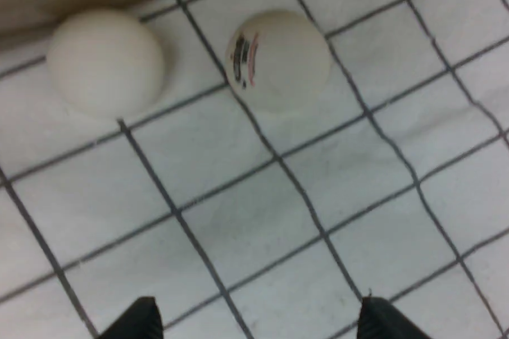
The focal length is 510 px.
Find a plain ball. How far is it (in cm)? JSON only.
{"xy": [105, 60], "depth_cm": 16.9}
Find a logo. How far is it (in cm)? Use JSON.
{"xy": [244, 60], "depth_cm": 18.2}
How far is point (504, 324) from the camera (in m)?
0.223
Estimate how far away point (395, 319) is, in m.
0.101
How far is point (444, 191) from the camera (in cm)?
22.4
